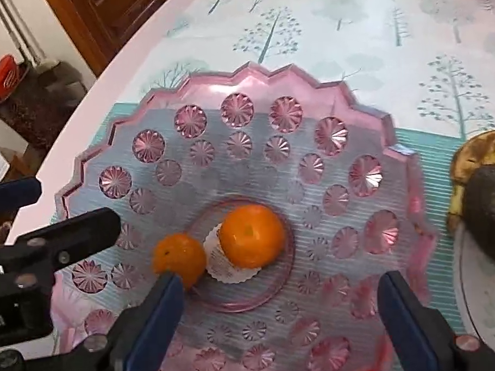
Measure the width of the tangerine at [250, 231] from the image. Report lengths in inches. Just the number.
1.8
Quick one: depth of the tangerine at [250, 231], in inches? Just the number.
8.9
